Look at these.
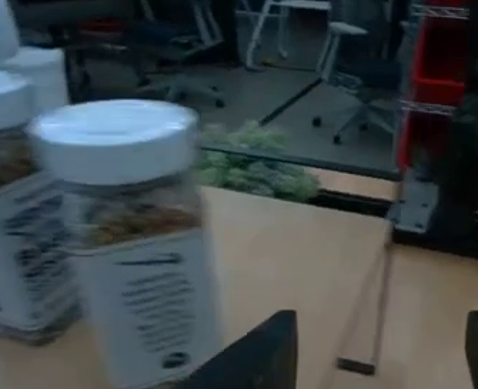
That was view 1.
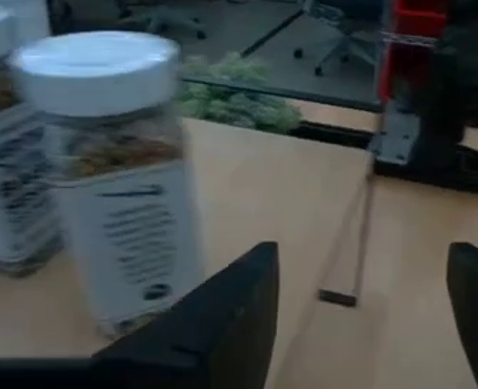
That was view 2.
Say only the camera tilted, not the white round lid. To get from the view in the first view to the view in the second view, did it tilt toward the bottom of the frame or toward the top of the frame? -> toward the bottom of the frame
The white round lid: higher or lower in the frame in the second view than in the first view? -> higher
